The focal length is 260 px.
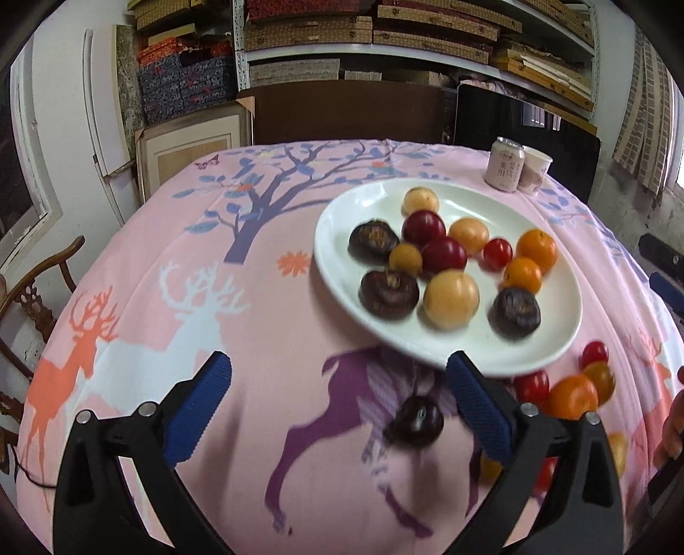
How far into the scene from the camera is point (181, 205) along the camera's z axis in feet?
1.081

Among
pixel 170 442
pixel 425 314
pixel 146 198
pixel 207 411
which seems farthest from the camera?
pixel 146 198

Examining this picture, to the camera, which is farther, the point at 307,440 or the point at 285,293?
the point at 285,293

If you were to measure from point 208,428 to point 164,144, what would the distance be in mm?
1303

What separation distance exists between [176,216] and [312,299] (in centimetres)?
24.6

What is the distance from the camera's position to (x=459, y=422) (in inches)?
5.30

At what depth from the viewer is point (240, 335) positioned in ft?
0.600

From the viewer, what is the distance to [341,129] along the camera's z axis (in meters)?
0.978

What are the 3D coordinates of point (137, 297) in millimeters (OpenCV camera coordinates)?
(-190, 15, 196)

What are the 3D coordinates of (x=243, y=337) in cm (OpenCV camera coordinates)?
(-7.0, 4.2, 18.2)

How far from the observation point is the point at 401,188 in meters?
0.293

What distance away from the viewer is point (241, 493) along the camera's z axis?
10.3cm

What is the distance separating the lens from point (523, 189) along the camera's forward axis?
1.268ft

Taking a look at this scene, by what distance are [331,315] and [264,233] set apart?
0.432ft

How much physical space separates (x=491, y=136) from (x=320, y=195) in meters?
1.013

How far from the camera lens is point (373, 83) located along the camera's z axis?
85.3 centimetres

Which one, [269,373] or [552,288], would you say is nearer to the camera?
[269,373]

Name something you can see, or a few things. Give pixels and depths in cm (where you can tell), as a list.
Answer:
- dark plum (413, 423): 11.9 cm
- white plate (552, 341): 14.4 cm
- wooden chair (40, 317)
